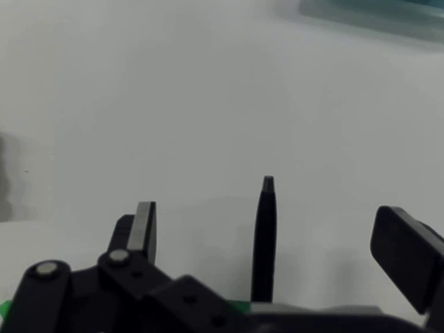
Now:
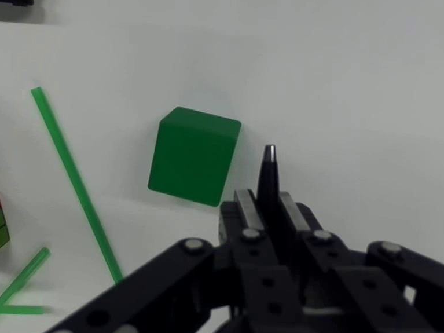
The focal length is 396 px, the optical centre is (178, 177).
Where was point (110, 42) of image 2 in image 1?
[98, 230]
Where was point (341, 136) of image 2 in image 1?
hidden
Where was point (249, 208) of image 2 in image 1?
on the gripper
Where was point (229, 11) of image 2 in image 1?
[244, 174]
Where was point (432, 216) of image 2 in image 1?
out of view
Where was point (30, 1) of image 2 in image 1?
out of view
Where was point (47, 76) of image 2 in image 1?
hidden
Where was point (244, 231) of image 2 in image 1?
on the gripper
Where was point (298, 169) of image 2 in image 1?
out of view
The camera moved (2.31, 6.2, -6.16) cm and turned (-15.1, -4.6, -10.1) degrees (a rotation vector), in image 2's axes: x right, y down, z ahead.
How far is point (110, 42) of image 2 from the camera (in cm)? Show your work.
Match in image 1: (98, 230)
Lens distortion: small
With the camera's turn undone = (98, 230) rotated by (15.1, 4.6, 10.1) degrees = (132, 114)
Shift in y = 114 - 42 = 72 px
Pixels from centre = 114 - 177 = -63 px
Depth = (focal length * move down - pixels from centre * move ahead) / shift = (396 * 6.2 - (-63) * (-6.16)) / 72 = (2455.2 - 388.08) / 72 = 2067.12 / 72 = 28.7 cm
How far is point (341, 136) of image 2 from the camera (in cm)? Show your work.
Match in image 1: hidden, so can't triangulate
Depth ~ 27.8 cm
